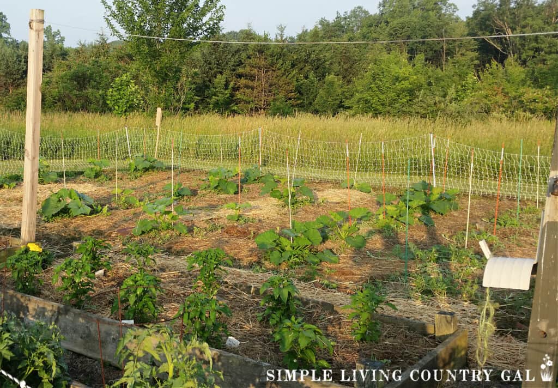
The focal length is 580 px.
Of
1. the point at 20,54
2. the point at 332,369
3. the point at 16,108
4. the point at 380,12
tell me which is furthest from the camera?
the point at 380,12

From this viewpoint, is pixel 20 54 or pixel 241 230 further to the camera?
pixel 20 54

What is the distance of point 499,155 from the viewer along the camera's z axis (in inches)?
450

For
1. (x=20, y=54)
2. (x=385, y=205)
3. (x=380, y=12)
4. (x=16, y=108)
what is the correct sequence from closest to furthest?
(x=385, y=205)
(x=16, y=108)
(x=20, y=54)
(x=380, y=12)

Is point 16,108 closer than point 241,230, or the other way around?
point 241,230

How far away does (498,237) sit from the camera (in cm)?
659

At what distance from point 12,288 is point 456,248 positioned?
423 cm

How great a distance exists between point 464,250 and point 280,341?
3.09 m

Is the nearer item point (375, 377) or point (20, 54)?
point (375, 377)

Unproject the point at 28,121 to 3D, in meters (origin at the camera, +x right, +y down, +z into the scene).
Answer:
(-2.23, -0.64, 5.21)

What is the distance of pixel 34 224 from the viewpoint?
532cm

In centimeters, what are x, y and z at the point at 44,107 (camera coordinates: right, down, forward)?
(-915, -339, 2280)

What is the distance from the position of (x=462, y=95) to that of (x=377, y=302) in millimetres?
20816

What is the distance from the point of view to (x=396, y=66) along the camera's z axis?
24.8 m

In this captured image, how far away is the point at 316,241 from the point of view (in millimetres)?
5266

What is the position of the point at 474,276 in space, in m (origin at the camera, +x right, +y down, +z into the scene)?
(1.73, 0.73, 5.16)

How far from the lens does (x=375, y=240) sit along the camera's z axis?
6.35 metres

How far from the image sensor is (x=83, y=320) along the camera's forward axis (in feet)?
11.4

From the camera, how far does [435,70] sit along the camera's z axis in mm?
25344

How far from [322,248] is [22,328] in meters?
3.57

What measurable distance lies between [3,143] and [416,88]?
16559mm

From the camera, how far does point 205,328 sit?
128 inches

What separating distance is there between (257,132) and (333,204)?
6518mm
